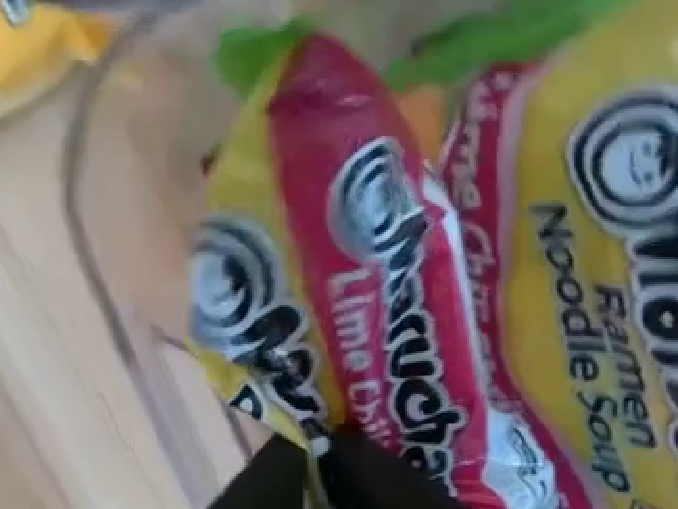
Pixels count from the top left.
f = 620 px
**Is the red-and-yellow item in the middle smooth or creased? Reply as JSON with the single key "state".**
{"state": "creased"}

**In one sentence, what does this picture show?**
It shows a close-up of red-and-yellow Maruchan noodle packets, with a clear curved edge and a pale surface to their left.

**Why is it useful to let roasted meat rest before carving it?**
Resting helps the meat hold on to its juices when it is cut.

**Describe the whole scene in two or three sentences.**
Two red-and-yellow Maruchan noodle packets lie side by side, with the one on the right labelled Ramen Noodle Soup. Some green and orange things show behind them, and a clear curved edge runs down the left over a pale, wood-like surface. A dark shape, likely part of the gripper, is at the bottom edge.

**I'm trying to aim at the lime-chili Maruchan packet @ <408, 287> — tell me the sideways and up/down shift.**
Right by 1.2 cm, up by 3.2 cm.

